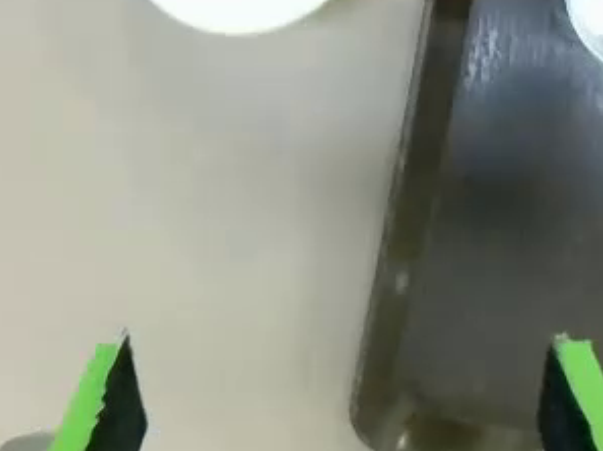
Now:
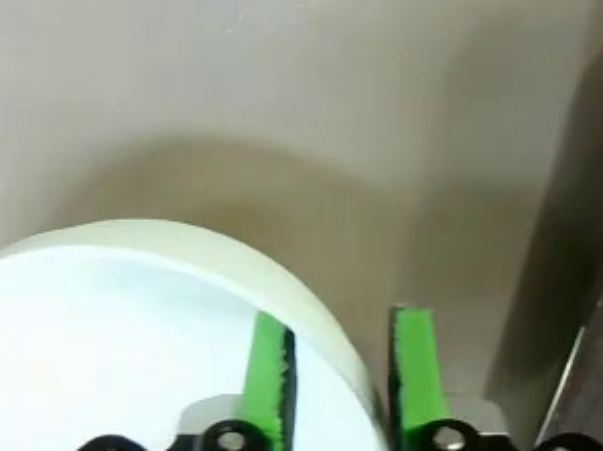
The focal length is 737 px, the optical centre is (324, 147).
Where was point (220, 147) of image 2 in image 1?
out of view
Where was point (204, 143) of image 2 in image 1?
out of view
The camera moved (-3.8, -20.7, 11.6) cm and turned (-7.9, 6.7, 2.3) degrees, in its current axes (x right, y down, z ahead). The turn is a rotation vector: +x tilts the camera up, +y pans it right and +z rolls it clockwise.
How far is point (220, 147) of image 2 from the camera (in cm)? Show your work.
In image 1: out of view, so can't triangulate
Estimated depth ≈ 17.2 cm
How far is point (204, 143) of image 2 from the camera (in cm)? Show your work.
In image 1: out of view, so can't triangulate
Estimated depth ≈ 17.3 cm
